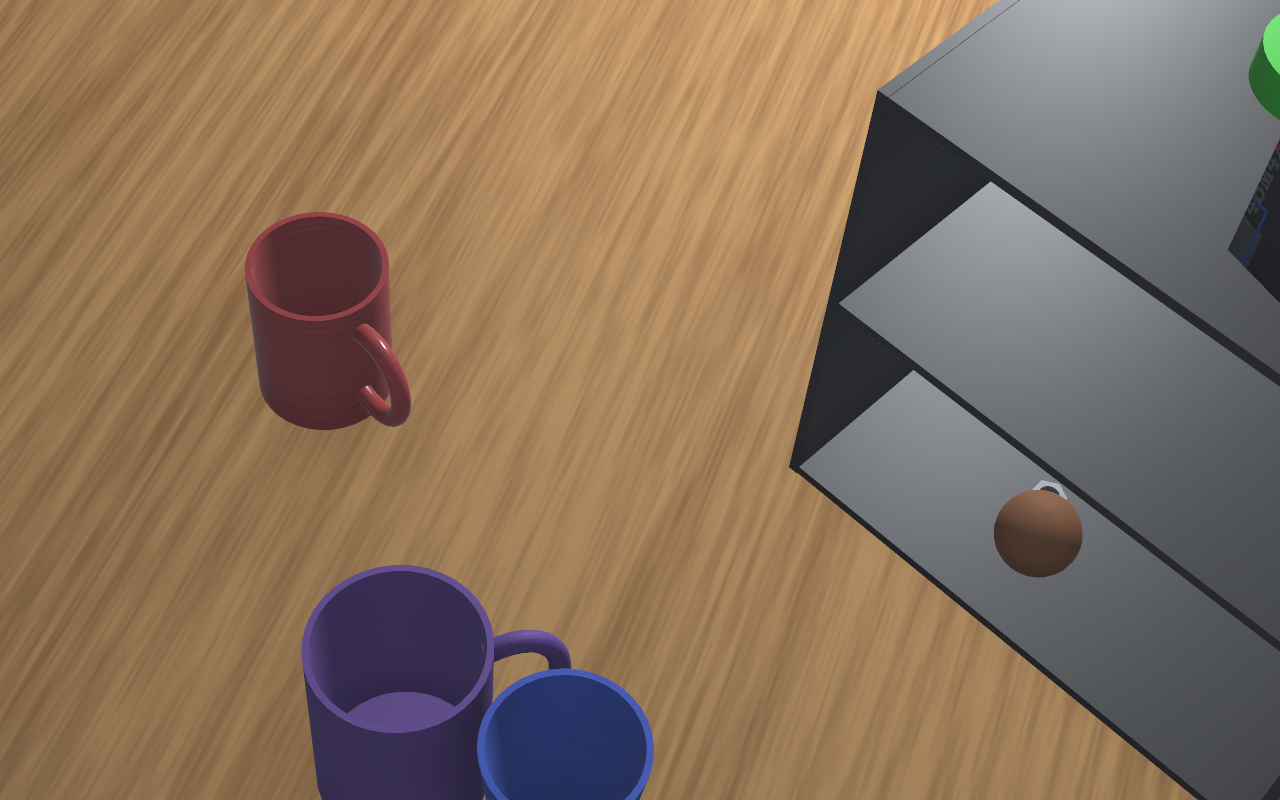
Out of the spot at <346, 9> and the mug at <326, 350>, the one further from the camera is the spot at <346, 9>.
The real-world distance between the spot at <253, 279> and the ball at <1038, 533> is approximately forty centimetres.
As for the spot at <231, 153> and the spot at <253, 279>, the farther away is the spot at <231, 153>.
